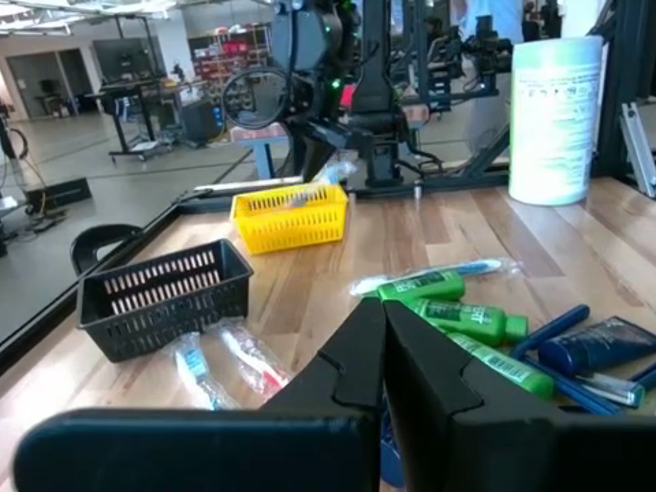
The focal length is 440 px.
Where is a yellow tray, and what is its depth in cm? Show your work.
Location: (278, 227)
Edge pixels: (235, 226), (346, 208)
Span in the image = √((346 − 235)² + (226 − 208)²) = 112 px
True span ≈ 14.4 cm
Distance from the camera = focal length × true span ÷ span in the image = 440 × 14.4 ÷ 112 = 56.6 cm
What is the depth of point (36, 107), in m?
4.55
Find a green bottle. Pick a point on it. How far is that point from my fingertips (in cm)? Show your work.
Where the fingertips would meet: at (381, 328), depth ≈ 11.0 cm
Green bottle: at (436, 284), depth ≈ 41.5 cm
Forward = object depth − fingertip depth = 41.5 − 11.0 = 30.5 cm
Right of the fingertips ≈ 8.0 cm
Down from the fingertips ≈ 1.3 cm
Distance = √(forward² + right² + down²) = √(30.5² + 8.0² + 1.3²) = 31.6 cm
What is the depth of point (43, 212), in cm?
400.5
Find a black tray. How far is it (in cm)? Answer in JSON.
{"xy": [202, 295], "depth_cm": 41.0}
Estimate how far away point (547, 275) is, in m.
0.46
